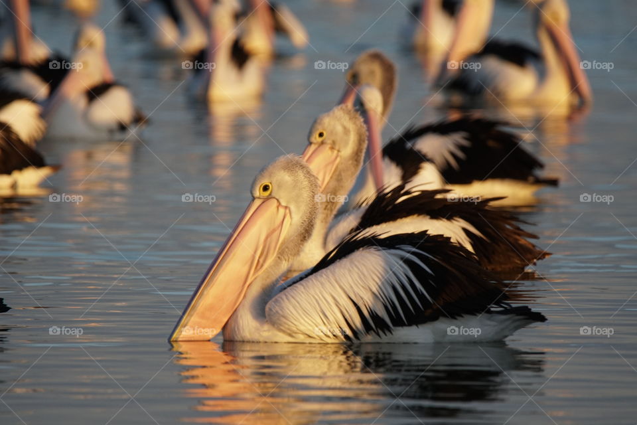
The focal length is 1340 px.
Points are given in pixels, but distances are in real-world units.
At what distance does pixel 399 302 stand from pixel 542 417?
1319mm

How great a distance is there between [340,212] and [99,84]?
6135mm

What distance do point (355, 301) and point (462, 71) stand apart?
11.9 metres

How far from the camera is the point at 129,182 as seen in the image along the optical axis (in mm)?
11672

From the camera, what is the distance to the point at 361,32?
84.3ft

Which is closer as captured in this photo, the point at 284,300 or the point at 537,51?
the point at 284,300

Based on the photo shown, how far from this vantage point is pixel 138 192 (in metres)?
11.1

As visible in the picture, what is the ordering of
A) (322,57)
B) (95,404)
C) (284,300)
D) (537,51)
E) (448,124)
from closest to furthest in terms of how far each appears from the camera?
1. (95,404)
2. (284,300)
3. (448,124)
4. (537,51)
5. (322,57)

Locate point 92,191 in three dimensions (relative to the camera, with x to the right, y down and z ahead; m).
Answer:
(-1.88, -0.17, 11.15)

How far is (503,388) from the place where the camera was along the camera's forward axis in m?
5.54

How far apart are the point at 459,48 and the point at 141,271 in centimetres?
1168

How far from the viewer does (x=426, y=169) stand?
9445mm

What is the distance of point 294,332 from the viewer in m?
6.36

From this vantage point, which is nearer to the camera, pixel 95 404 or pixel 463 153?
pixel 95 404

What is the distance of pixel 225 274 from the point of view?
6.51m

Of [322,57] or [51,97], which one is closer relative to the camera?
[51,97]

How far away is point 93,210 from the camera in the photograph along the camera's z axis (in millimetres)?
10250

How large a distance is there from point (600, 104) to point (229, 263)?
1123 cm

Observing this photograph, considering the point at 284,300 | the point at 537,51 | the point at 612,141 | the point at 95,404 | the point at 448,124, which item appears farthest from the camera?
the point at 537,51

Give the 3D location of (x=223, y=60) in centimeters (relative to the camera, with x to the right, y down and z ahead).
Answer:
(-125, -201, 1773)

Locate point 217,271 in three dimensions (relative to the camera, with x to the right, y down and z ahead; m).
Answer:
(-0.49, 0.29, 6.50)

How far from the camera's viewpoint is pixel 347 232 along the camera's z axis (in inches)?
313

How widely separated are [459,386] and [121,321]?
2.03 m
